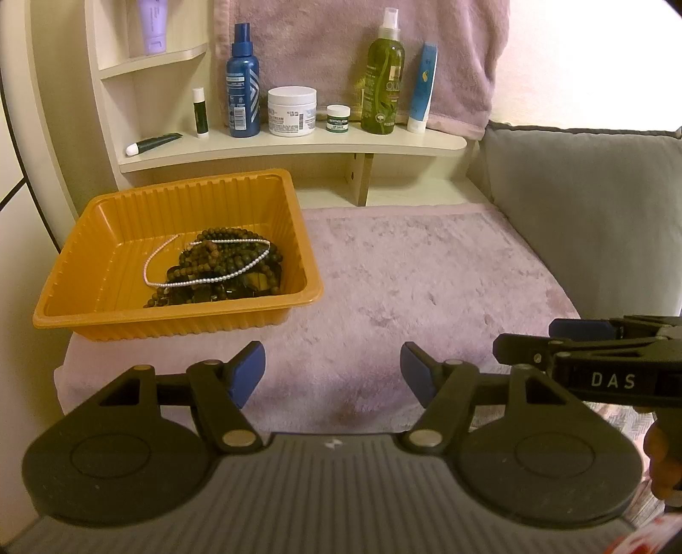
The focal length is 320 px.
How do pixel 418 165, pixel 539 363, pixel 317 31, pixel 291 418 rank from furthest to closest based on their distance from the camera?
pixel 418 165 > pixel 317 31 > pixel 291 418 > pixel 539 363

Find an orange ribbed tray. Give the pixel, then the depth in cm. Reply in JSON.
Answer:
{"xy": [107, 315], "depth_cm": 21.0}

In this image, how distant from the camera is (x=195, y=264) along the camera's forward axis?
1.005 feet

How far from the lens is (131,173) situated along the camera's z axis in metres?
0.351

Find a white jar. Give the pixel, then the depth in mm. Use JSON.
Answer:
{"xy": [292, 111], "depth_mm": 351}

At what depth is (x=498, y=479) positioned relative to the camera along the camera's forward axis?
42mm

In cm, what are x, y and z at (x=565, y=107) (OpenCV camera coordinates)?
(49.9, -34.8, 47.2)

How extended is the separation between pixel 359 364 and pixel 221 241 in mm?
195

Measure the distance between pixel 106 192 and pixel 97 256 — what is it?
0.203 metres

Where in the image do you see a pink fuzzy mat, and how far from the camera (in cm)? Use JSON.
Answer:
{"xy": [426, 273], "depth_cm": 35.2}

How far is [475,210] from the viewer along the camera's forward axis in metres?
0.458

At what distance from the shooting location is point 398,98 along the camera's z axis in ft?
1.222

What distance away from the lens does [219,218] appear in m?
0.376

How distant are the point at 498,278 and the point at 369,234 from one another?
6.80 inches

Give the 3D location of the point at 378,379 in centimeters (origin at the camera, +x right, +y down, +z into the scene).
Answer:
(4.0, 9.2, 25.6)

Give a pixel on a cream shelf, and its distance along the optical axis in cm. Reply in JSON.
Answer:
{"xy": [299, 145], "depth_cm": 36.3}

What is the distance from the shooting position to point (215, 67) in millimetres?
344

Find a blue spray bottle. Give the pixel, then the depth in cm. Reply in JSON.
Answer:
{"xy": [243, 85], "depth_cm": 32.4}

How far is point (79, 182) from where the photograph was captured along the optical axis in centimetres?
39.8

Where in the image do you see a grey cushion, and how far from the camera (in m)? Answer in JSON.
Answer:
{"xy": [588, 205], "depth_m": 0.304}

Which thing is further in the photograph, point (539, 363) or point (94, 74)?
point (94, 74)

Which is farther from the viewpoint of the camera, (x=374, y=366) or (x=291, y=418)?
(x=374, y=366)

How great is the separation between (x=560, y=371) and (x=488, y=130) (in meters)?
0.478
